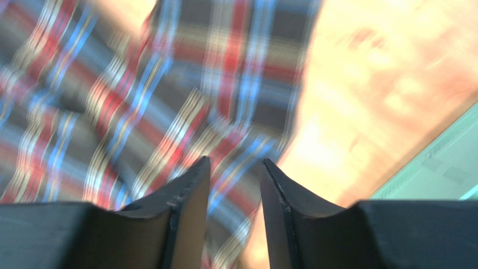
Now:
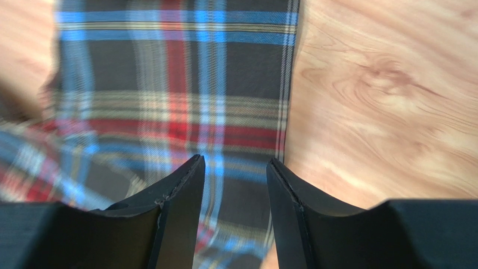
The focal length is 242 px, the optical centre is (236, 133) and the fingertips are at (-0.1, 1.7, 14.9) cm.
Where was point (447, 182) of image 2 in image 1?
[402, 114]
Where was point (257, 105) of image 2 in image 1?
[287, 50]
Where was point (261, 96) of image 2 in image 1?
[291, 43]
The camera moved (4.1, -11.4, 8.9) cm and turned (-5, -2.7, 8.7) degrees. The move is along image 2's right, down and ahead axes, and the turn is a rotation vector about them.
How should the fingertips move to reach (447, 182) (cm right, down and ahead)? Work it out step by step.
Match in image 1: (402, 114)
Lens distortion: small
Corrected for the turn = (402, 114) rotated by (5, 2.7, -8.7) degrees = (415, 64)
Disparity in y = 64 − 182 = -118 px
Pixels from centre = 64 − 133 = -69 px
Depth = (focal length × move down − pixels from centre × move ahead) / disparity = (242 × (-11.4) − (-69) × 8.9) / (-118) = (-2758.8 − (-614.1)) / (-118) = -2144.7 / (-118) = 18.2 cm
Right of the camera ≈ 16.2 cm
Down from the camera ≈ 3.7 cm
Offset = (right, down, depth) − fingertips = (16.2, 3.7, 18.2) − (-0.1, 1.7, 14.9) = (16.3, 2.0, 3.3) cm
Is that point where the fingertips would close? no
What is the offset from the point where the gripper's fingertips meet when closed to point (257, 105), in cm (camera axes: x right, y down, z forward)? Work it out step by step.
Match in image 1: (287, 50)
Lens distortion: small
Corrected for the turn = (287, 50) rotated by (5, 2.7, -8.7) degrees = (286, 17)
Disparity in y = 17 − 105 = -88 px
Pixels from centre = 17 − 133 = -116 px
Depth = (focal length × move down − pixels from centre × move ahead) / disparity = (242 × (-11.4) − (-116) × 8.9) / (-88) = (-2758.8 − (-1032.4)) / (-88) = -1726.4 / (-88) = 19.6 cm
Right of the camera = (x − centre x) × depth / focal length = (257 − 236) × 19.6 / 242 = 1.7 cm
Down from the camera = (y − centre y) × depth / focal length = (105 − 133) × 19.6 / 242 = -2.3 cm
Offset = (right, down, depth) − fingertips = (1.7, -2.3, 19.6) − (-0.1, 1.7, 14.9) = (1.8, -4.0, 4.7) cm
Is that point where the fingertips would close? no
